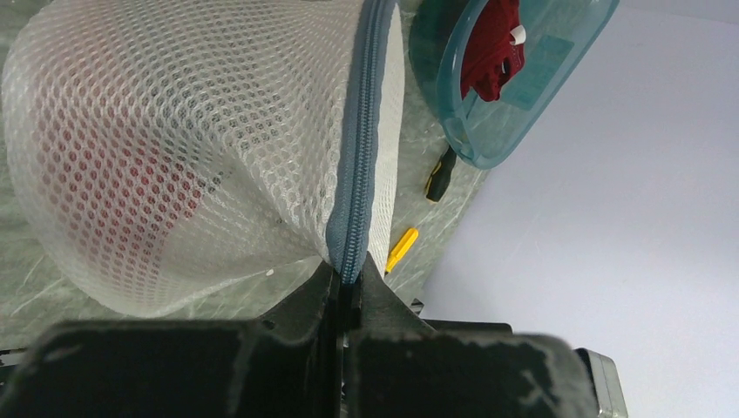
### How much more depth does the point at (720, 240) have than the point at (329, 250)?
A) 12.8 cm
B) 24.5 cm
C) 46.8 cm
C) 46.8 cm

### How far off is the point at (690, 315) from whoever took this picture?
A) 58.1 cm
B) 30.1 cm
A) 58.1 cm

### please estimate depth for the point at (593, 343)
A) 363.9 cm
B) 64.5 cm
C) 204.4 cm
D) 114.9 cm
B) 64.5 cm

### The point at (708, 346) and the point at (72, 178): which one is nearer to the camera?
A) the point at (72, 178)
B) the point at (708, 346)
A) the point at (72, 178)

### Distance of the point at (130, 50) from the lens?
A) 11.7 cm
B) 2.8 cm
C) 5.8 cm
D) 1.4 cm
A) 11.7 cm

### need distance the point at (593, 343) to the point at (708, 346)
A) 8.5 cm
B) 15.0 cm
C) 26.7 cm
B) 15.0 cm

